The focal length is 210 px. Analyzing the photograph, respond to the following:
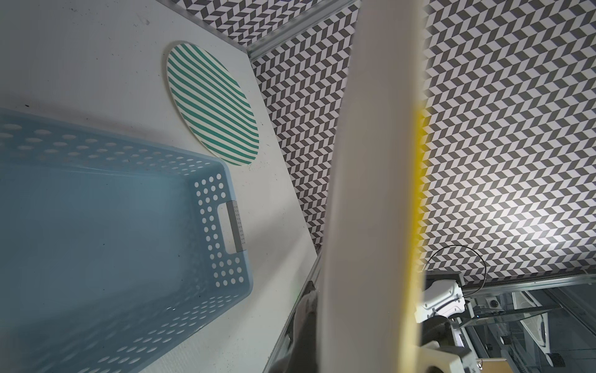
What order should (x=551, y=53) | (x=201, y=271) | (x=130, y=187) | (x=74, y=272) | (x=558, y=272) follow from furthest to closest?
(x=558, y=272)
(x=551, y=53)
(x=201, y=271)
(x=130, y=187)
(x=74, y=272)

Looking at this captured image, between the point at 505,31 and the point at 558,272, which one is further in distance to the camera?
the point at 558,272

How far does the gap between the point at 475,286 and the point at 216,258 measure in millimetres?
891

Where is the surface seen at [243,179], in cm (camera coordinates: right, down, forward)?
(-17.7, -3.8, 54.6)

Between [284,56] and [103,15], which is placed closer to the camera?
[103,15]

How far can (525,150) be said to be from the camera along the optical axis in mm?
607

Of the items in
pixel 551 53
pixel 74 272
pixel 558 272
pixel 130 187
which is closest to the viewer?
pixel 74 272

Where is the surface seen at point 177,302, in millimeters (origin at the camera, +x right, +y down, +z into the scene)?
(-202, 152, 314)

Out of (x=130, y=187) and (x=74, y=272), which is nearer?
(x=74, y=272)

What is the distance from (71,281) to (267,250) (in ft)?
1.216

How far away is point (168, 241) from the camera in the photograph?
0.322 meters

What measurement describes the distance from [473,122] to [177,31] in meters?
0.806

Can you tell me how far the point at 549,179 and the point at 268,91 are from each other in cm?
90.8

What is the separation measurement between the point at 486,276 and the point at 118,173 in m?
1.042

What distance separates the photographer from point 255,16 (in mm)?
593

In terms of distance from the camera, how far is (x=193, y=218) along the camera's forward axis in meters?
0.363

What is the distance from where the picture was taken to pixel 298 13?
646 millimetres

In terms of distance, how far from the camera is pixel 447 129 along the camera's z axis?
0.642 meters

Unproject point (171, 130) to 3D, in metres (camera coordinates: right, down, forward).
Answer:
(-0.259, -0.113, 0.385)

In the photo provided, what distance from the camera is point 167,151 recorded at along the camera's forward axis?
0.278 meters

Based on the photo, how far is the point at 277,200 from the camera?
688 mm

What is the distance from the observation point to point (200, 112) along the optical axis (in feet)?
1.516

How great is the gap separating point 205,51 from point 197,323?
0.578 meters
